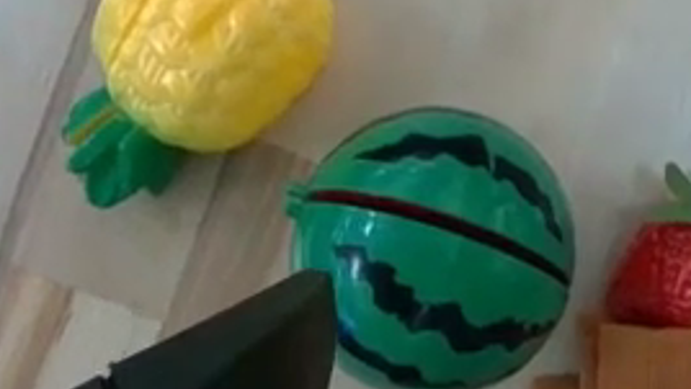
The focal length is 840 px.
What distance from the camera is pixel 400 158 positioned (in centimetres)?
16.8

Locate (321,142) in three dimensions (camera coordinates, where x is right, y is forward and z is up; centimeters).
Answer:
(-0.5, 22.5, 1.4)

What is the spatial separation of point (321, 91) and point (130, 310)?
0.251 ft

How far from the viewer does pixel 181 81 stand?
0.19m

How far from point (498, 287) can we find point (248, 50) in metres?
0.07

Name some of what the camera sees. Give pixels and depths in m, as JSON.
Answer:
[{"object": "yellow fruit", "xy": [210, 19], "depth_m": 0.185}, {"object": "toy watermelon", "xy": [439, 251], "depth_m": 0.162}]

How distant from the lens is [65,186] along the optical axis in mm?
241

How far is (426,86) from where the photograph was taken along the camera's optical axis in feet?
0.72

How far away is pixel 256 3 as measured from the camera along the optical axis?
0.18m

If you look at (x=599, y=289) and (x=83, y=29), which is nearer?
(x=599, y=289)

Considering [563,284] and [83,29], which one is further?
[83,29]

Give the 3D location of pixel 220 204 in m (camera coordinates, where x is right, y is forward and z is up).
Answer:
(-0.031, 0.232, -0.002)

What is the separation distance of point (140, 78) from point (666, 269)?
12.3 cm

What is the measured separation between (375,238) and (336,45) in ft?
0.25

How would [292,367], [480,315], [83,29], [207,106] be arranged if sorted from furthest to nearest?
[83,29]
[207,106]
[480,315]
[292,367]

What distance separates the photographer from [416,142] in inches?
6.64

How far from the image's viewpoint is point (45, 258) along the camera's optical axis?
24.3 cm

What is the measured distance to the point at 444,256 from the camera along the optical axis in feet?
0.53
